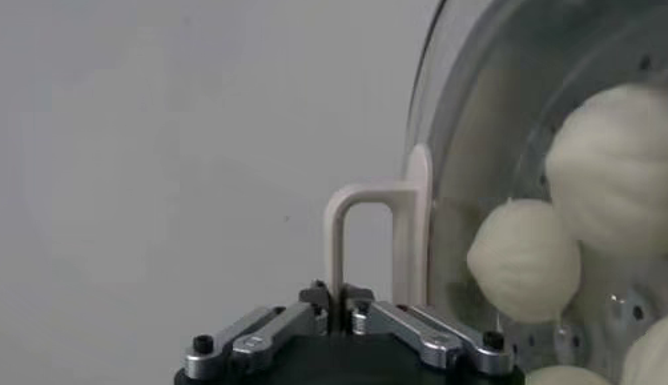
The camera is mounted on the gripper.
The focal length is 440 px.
- Distance (the spot at (99, 63), the spot at (347, 43)) (m): 0.289
- 3D dist the spot at (427, 9) to the spot at (353, 123) (m): 0.159
- the spot at (383, 148) observed depth (m): 0.539
- line length the spot at (39, 335) to the spot at (383, 148) (m): 0.485
- the spot at (99, 63) depth value (m): 0.486
- distance camera to the spot at (427, 9) (m): 0.522
- the spot at (39, 335) distance from viewpoint (m): 0.521
